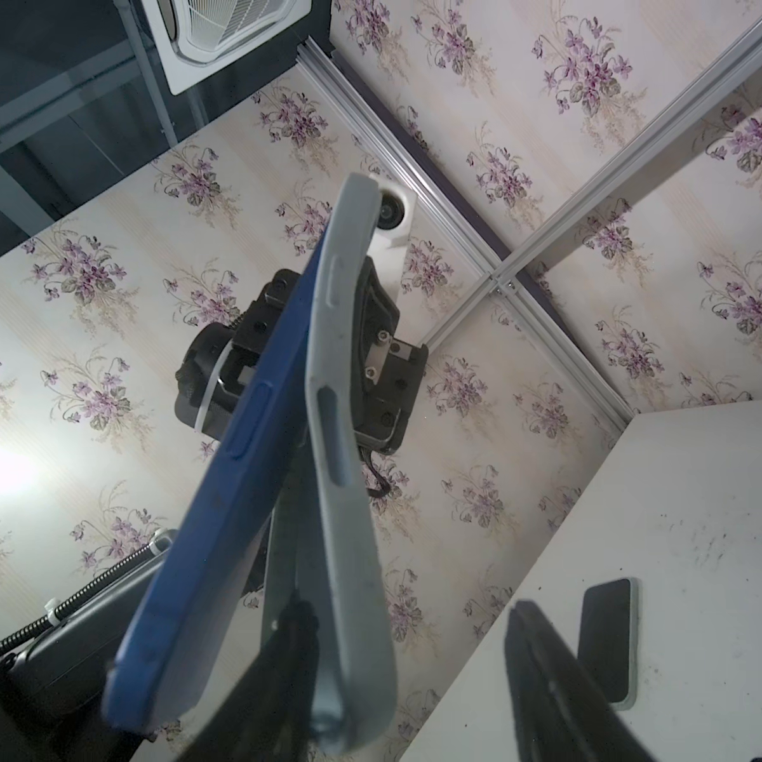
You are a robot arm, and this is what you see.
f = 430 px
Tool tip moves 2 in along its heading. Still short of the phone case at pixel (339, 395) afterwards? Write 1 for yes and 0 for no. 0
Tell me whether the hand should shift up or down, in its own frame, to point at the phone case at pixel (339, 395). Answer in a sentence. In the tool frame, the vertical direction toward the phone case at pixel (339, 395) is up.
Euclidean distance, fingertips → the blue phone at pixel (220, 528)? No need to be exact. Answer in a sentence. The blue phone at pixel (220, 528) sits 0.04 m from the gripper's fingertips.
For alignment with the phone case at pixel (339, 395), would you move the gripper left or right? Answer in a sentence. To bring the tool in line with the phone case at pixel (339, 395), nudge it left.
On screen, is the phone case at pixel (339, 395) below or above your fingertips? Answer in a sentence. The phone case at pixel (339, 395) appears above the fingertips in the picture.
